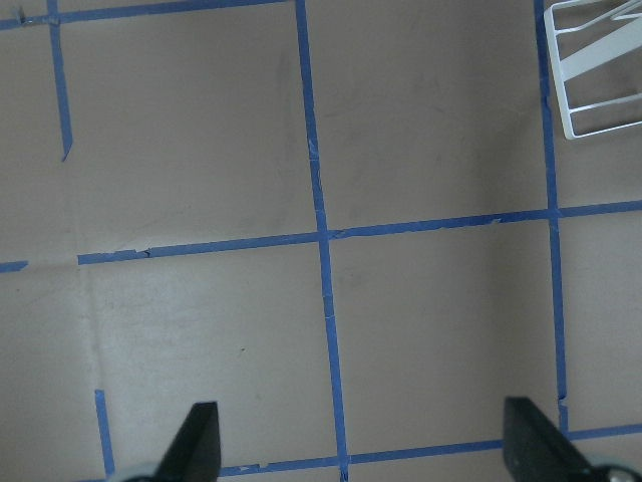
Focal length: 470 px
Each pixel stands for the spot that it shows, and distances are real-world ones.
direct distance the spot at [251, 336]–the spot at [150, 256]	13.2 centimeters
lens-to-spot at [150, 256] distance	47.8 centimeters
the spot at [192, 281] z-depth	48.0 centimeters
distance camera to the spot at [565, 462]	10.9 centimeters
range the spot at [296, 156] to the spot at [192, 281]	16.7 centimeters
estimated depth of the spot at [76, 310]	48.0 centimeters
